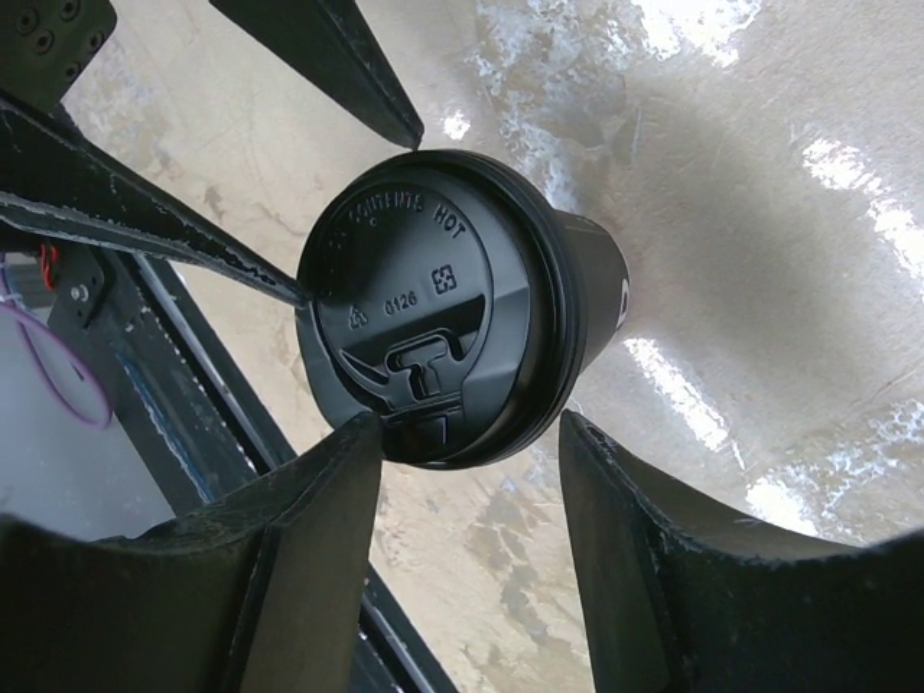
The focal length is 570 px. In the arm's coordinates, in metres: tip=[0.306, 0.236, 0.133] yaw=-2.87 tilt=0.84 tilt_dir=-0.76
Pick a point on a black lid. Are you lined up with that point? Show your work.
Black lid: at (430, 331)
Where the gripper would land if it went straight down: (468, 423)
Error right in the picture ≈ -0.010 m
Error up in the picture ≈ 0.024 m
Picture right, in the arm's axes = (cos(yaw), sin(yaw)) = (cos(-2.87), sin(-2.87)) = (-0.963, -0.268)
Picture up, in the arm's axes = (-sin(yaw), cos(yaw)) = (0.268, -0.963)
Move = error right · picture right + error up · picture up = -0.010 · (-0.963, -0.268) + 0.024 · (0.268, -0.963) = (0.016, -0.020) m
New position = tip + move = (0.306, 0.236) + (0.016, -0.020) = (0.322, 0.216) m
Distance to move = √(0.016² + (-0.020)²) = 0.026 m
Lined up (within 0.02 m)? 0.026 ≥ 0.02, so no
